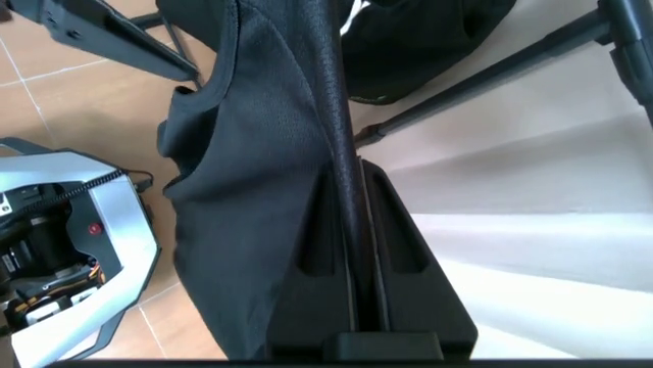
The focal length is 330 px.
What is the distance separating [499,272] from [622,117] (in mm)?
438

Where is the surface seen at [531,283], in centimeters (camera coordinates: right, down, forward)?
(43.8, 21.0, 68.3)

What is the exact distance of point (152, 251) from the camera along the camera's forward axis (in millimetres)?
897

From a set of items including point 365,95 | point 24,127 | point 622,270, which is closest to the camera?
point 622,270

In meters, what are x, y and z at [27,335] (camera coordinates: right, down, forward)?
(-0.739, 0.380, 0.812)

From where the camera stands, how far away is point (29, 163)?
0.793 meters

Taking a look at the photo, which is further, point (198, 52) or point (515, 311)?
point (198, 52)

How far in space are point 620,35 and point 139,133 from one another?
121.4cm

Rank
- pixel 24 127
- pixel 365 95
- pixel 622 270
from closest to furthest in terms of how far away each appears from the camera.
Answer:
1. pixel 622 270
2. pixel 365 95
3. pixel 24 127

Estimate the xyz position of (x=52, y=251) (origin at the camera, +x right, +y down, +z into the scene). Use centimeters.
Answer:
(-67.8, 17.1, 81.4)

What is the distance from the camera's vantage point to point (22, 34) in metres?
1.016

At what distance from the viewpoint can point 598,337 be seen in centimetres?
59.3

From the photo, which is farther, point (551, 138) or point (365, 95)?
point (365, 95)

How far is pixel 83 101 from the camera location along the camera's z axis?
3.470ft

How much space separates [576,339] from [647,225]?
12.21 inches

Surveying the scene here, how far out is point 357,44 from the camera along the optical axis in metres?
0.560

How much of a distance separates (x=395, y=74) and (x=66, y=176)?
2.709ft

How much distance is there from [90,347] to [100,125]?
2.210 ft

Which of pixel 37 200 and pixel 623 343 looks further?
pixel 37 200

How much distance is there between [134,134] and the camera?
3.630 ft

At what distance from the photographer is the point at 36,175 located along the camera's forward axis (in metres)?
0.792

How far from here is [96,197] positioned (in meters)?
0.842

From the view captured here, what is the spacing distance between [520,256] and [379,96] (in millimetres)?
455
